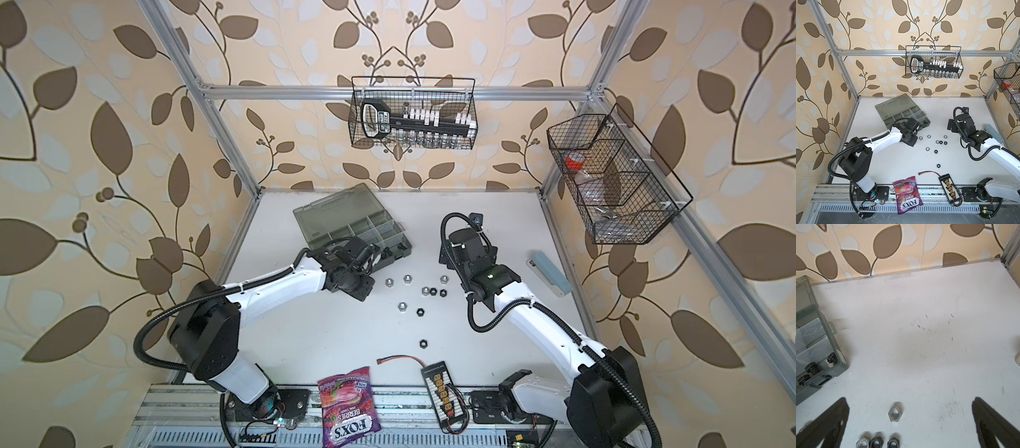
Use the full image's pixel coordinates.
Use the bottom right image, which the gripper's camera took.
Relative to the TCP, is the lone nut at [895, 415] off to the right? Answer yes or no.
No

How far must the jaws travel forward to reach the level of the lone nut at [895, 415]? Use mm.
96

